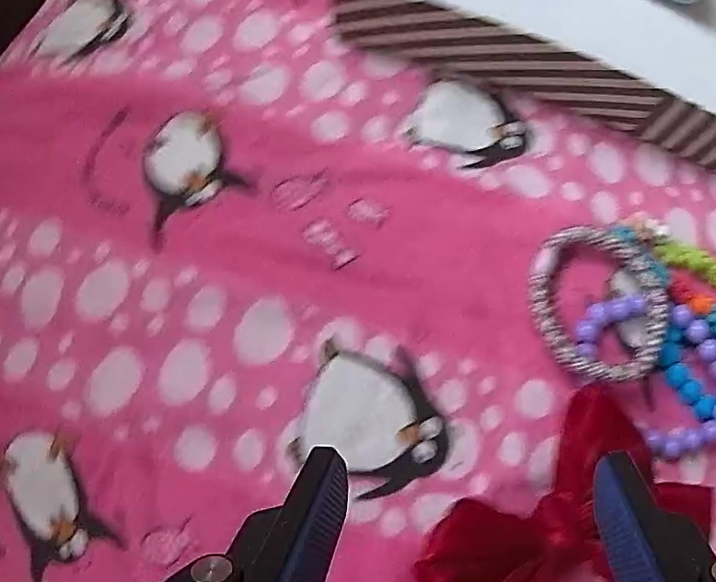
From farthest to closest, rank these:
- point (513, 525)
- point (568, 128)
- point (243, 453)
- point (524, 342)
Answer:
point (568, 128) > point (524, 342) > point (243, 453) > point (513, 525)

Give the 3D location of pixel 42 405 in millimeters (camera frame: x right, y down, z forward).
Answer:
(-112, 37, 175)

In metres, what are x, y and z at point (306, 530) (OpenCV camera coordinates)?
(-0.010, 0.039, 0.089)

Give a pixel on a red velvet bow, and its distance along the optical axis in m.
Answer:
[522, 556], 0.153 m

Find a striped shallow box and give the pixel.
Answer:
(567, 77)

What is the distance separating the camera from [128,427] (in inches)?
6.92

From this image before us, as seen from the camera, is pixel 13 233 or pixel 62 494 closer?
pixel 62 494

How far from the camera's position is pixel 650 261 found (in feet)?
0.68

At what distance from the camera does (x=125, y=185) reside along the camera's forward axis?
20.8 centimetres

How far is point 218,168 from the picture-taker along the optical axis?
0.701 feet

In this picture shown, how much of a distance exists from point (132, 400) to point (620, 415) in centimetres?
16.6

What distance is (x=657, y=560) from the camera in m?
0.07

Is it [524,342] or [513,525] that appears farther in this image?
[524,342]

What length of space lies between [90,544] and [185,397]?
6.1 cm

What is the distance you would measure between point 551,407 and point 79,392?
6.55 inches

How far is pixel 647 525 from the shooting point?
0.258 feet

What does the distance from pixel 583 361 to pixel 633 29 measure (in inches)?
7.96

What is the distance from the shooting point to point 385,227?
0.690 ft

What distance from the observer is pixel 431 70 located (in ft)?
0.79
